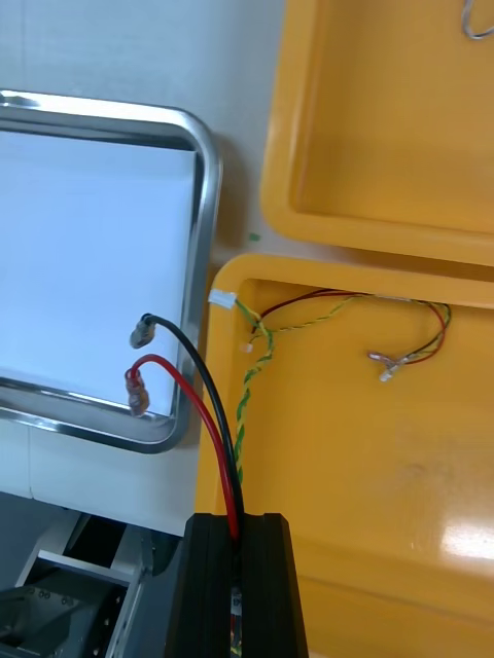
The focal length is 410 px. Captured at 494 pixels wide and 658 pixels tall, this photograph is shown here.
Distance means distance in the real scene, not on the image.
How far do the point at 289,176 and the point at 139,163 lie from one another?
5.25 inches

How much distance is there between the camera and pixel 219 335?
258mm

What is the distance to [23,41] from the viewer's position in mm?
299

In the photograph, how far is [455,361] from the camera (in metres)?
0.298

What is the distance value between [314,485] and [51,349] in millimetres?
255

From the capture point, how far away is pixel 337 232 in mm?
230

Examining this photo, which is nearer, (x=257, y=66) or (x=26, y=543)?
(x=257, y=66)

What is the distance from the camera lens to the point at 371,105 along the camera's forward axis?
0.269 m

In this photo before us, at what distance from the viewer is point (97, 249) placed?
325mm

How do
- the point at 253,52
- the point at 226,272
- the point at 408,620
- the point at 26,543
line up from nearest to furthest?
1. the point at 226,272
2. the point at 253,52
3. the point at 408,620
4. the point at 26,543

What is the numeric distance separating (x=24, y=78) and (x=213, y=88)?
5.83 inches

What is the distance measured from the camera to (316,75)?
0.883 feet

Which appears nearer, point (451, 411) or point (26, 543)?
point (451, 411)

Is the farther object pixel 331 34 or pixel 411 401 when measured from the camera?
pixel 411 401

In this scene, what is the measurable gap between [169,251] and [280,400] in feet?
0.484

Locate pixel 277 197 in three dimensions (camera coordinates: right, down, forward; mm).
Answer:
(22, -74, 230)

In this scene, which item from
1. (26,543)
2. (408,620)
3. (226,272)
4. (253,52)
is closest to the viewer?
(226,272)

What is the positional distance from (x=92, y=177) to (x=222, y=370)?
18.4 cm

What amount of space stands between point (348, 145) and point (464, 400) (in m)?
0.205

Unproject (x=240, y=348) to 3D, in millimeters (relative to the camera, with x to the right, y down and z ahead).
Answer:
(1, 14, 289)

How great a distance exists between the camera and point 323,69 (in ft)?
0.881

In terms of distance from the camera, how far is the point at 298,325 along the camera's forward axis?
0.311 meters

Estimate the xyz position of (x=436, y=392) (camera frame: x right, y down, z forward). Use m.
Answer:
(0.150, 0.048, 0.306)
